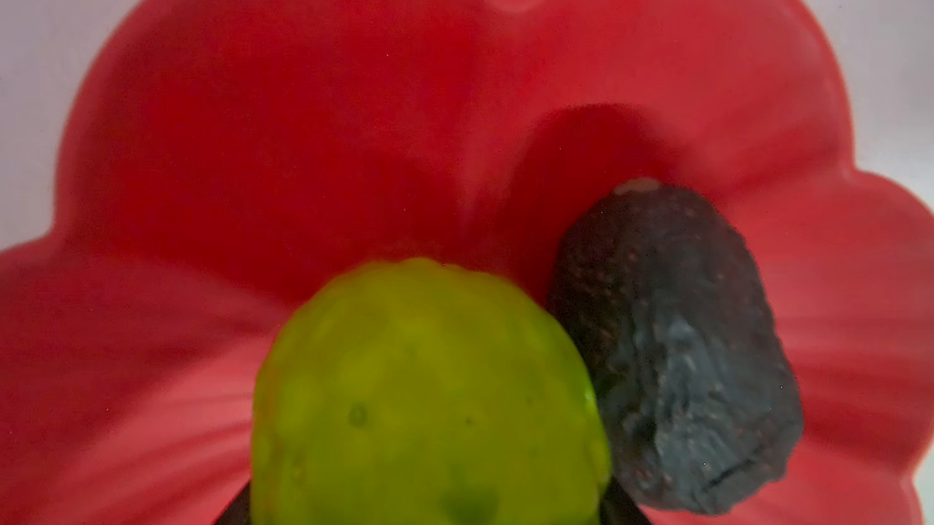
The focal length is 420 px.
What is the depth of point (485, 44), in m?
0.086
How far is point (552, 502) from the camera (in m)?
0.065
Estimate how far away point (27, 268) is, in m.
0.073
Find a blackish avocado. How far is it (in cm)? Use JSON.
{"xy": [658, 302], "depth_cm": 9.7}
